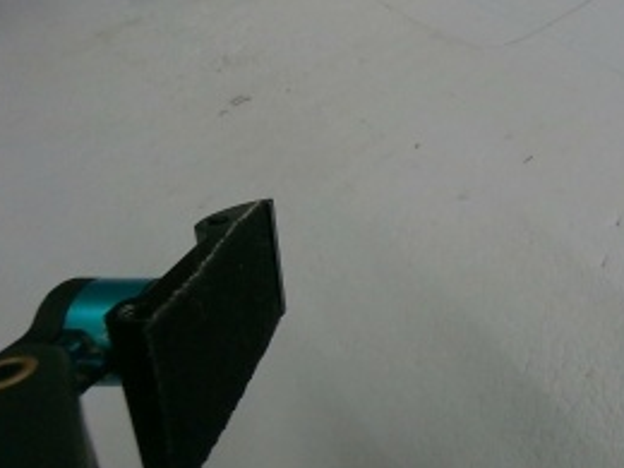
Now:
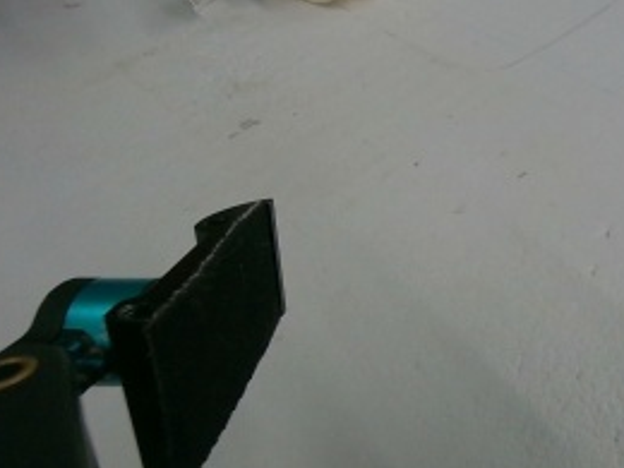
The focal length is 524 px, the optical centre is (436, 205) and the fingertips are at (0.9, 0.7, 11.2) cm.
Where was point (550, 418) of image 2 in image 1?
[559, 419]
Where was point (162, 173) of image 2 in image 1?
[148, 152]
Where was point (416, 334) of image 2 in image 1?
[418, 329]
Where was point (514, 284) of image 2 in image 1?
[521, 276]
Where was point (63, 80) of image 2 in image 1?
[40, 50]
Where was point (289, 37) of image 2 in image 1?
[281, 8]
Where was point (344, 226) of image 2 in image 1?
[342, 212]
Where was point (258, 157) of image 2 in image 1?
[250, 136]
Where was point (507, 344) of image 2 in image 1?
[514, 340]
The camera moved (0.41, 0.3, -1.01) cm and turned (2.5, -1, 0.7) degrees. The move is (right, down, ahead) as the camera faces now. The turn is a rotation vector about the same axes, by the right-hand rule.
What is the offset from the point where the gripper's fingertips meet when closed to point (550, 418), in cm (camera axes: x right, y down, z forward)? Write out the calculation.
Match in image 1: (559, 419)
Lens distortion: small
Corrected for the turn = (559, 419) rotated by (-2.5, 1, -0.7) degrees = (574, 446)
Disparity in y = 446 - 418 = 28 px
Pixels from centre = 446 - 205 = 241 px
Depth = (focal length * move down - pixels from centre * move ahead) / disparity = (524 * 0.3 - 241 * (-1.01)) / 28 = (157.2 - (-243.41)) / 28 = 400.61 / 28 = 14.3 cm
Right of the camera = (x - centre x) * depth / focal length = (550 - 436) * 14.3 / 524 = 3.1 cm
Down from the camera = (y - centre y) * depth / focal length = (418 - 205) * 14.3 / 524 = 5.8 cm
Offset = (right, down, depth) - fingertips = (3.1, 5.8, 14.3) - (0.9, 0.7, 11.2) = (2.2, 5.1, 3.1) cm
If I closed now, would that point be between the fingertips? no
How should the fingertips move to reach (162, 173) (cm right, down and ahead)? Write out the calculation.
Match in image 1: (148, 152)
Lens distortion: small
Corrected for the turn = (148, 152) rotated by (-2.5, 1, -0.7) degrees = (160, 179)
Disparity in y = 179 - 173 = 6 px, too small to triangulate
Depth by eye ≈ 21.6 cm
Right of the camera = (x - centre x) * depth / focal length = (162 - 436) * 21.6 / 524 = -11.3 cm
Down from the camera = (y - centre y) * depth / focal length = (173 - 205) * 21.6 / 524 = -1.3 cm
Offset = (right, down, depth) - fingertips = (-11.3, -1.3, 21.6) - (0.9, 0.7, 11.2) = (-12.2, -2.0, 10.4) cm
If I closed now, would that point be between the fingertips? no
